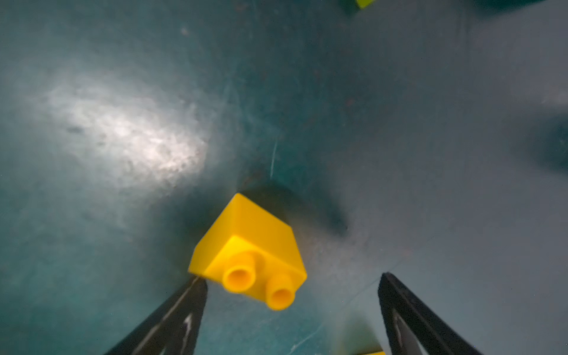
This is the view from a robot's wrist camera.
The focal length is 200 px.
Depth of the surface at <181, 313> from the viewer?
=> approximately 7.7 cm
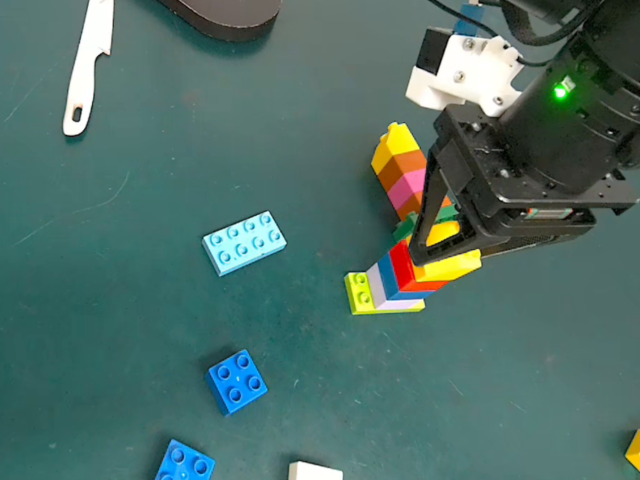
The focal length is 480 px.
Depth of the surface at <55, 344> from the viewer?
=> approximately 29.8 cm
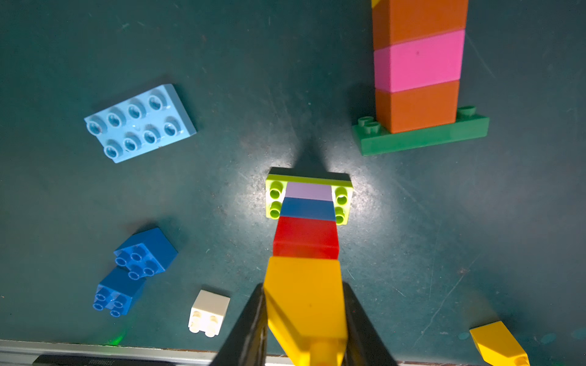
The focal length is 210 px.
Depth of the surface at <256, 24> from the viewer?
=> approximately 12.0 cm
